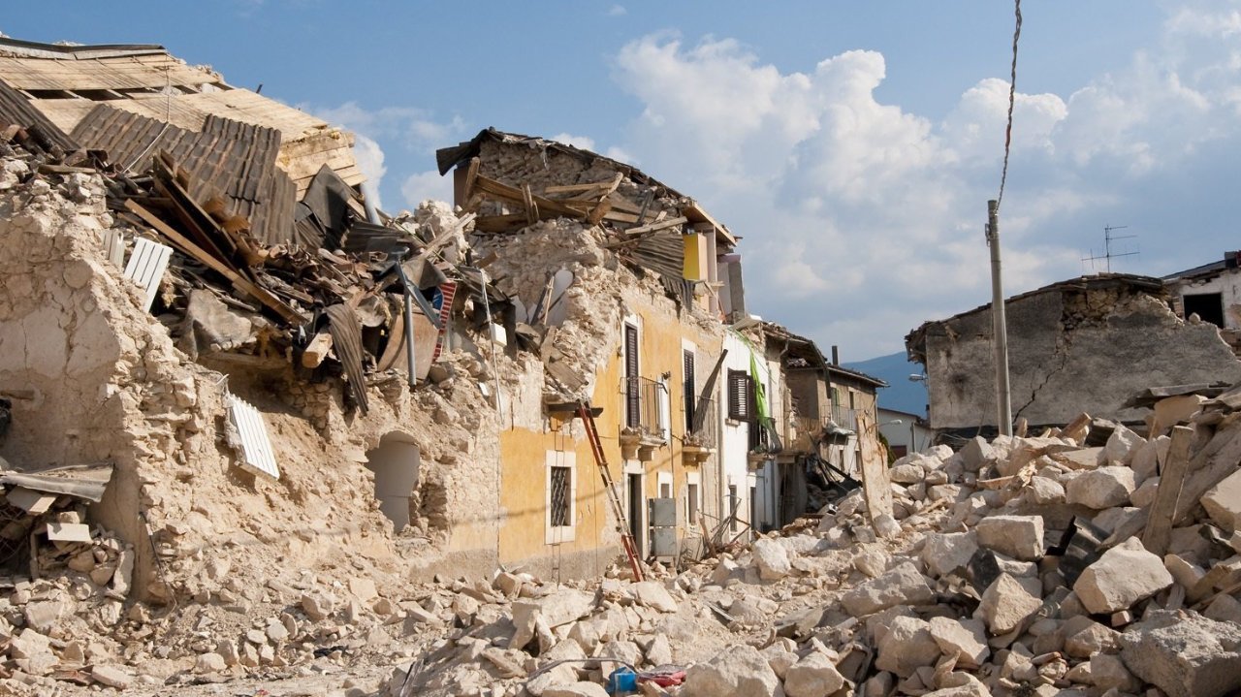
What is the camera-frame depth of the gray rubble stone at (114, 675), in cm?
851.6
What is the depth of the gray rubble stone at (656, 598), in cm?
841.4
